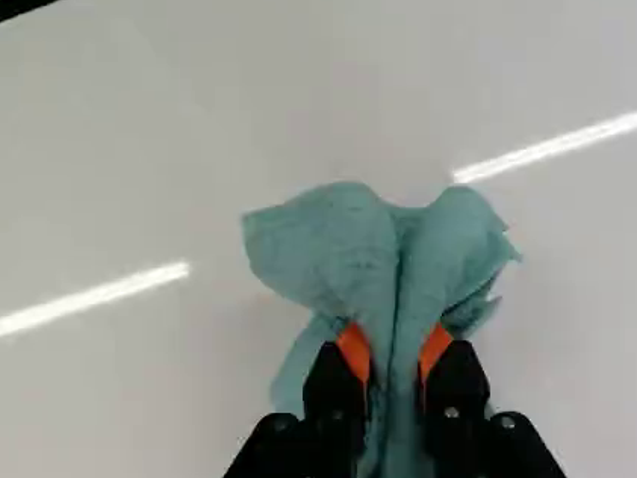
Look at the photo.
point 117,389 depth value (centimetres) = 29
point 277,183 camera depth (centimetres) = 32
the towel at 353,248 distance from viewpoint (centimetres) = 15
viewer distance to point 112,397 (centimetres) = 29
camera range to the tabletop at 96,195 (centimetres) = 35
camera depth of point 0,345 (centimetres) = 32
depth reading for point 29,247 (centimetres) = 34
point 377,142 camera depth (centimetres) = 32
